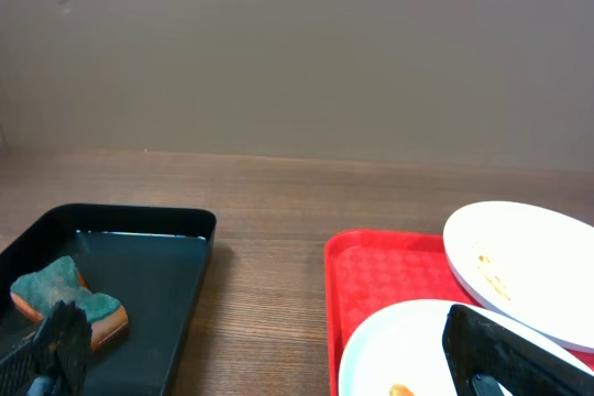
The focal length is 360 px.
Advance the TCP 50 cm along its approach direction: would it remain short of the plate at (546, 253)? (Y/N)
N.
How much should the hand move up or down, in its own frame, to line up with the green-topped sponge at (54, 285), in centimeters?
Shift 12 cm down.
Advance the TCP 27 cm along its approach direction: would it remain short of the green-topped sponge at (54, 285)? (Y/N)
N.
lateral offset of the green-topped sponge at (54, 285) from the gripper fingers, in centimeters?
From here, 18 cm left.
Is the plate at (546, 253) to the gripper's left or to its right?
Going by the photo, right.
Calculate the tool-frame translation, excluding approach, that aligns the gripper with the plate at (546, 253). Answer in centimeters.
Go 30 cm right and 14 cm down.
